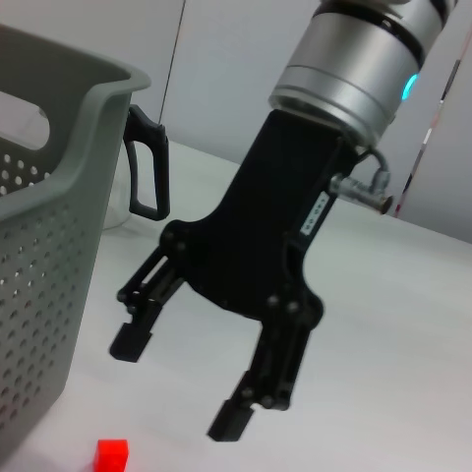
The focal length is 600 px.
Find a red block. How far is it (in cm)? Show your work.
Location: (111, 454)
Edge pixels: (94, 455), (128, 455)
Apparent size = 128 - 94 = 34 px
Real size ≈ 1.7 cm
Distance = focal length × real size / apparent size = 600 × 1.7 / 34 = 30.0 cm
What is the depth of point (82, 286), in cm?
31.5
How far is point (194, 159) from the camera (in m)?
0.875
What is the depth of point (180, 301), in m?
0.496
